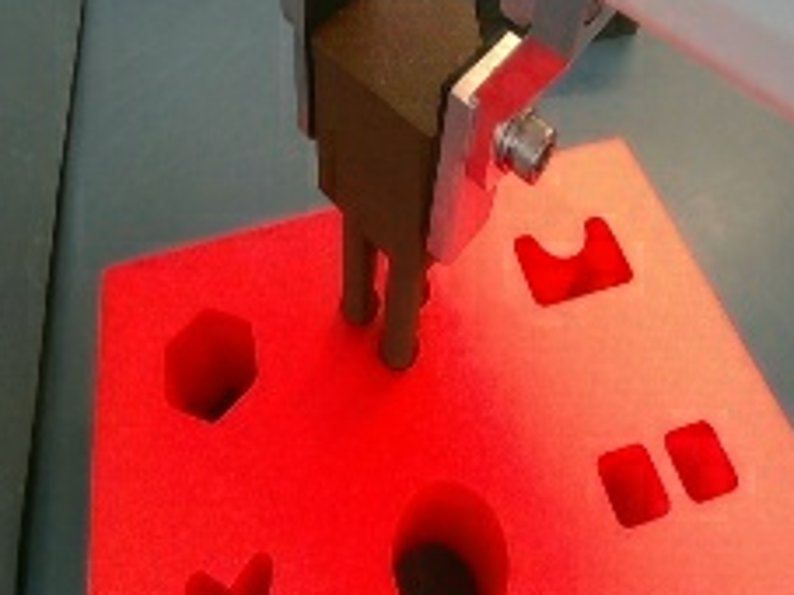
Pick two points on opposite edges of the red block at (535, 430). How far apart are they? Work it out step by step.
Real span ≈ 23.7 cm
Edges: (96, 430), (792, 430)
Span in pixels = 792 - 96 = 696 px
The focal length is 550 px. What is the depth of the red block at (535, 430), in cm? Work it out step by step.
Depth = focal length * real span / span in pixels = 550 * 23.7 / 696 = 18.7 cm
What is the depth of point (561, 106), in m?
0.333
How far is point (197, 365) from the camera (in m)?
0.220
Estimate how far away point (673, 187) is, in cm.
30.1
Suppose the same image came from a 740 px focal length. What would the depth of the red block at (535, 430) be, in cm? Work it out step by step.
Depth = focal length * real span / span in pixels = 740 * 23.7 / 696 = 25.2 cm
